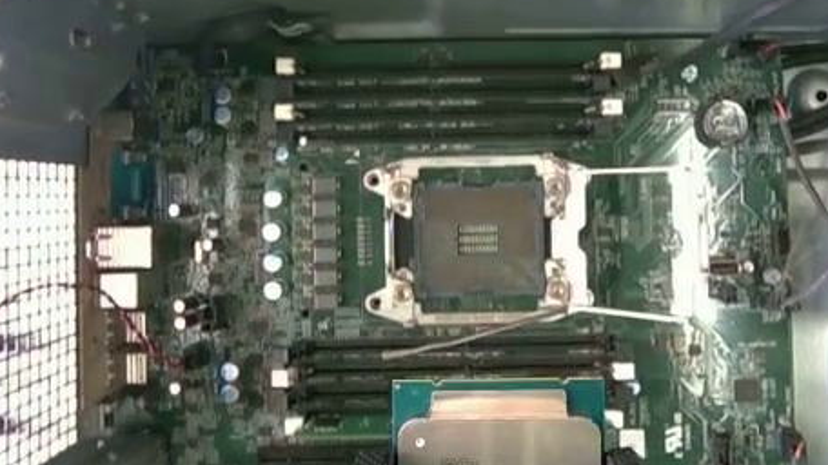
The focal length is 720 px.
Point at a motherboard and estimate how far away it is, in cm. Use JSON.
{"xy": [376, 215], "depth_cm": 32.6}
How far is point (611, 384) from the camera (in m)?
0.314
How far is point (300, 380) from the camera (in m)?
0.312
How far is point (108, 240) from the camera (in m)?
0.297
